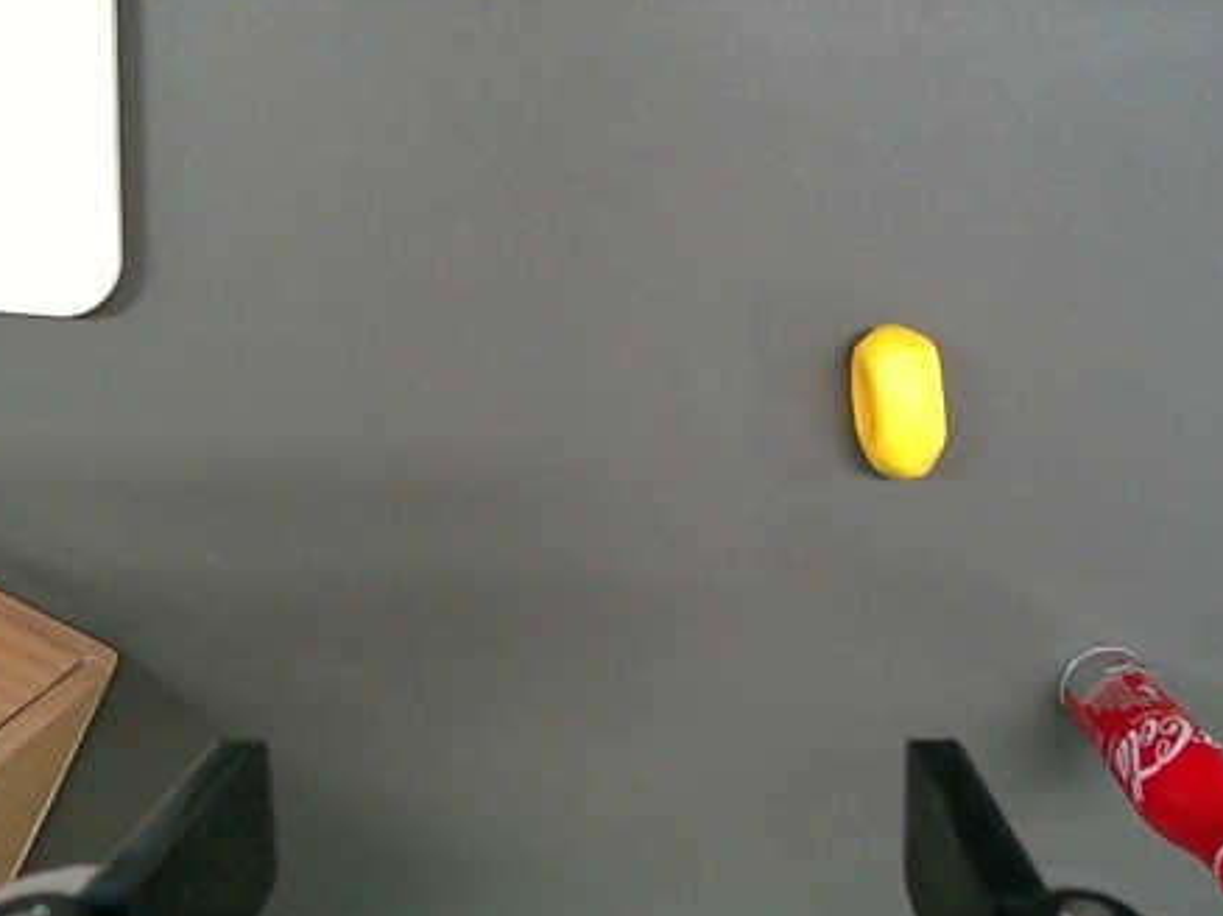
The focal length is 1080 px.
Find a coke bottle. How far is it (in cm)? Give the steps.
Pixel: (1179, 780)
Endpoints: (1146, 817), (1221, 751)
Size in pixels = √((1221 − 1146)² + (817 − 751)²) = 100 px
Actual size ≈ 4.8 cm
Distance = focal length × actual size / size in pixels = 1080 × 4.8 / 100 = 51.8 cm
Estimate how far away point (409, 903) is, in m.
0.67
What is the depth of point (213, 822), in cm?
12.2
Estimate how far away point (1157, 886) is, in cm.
65.3
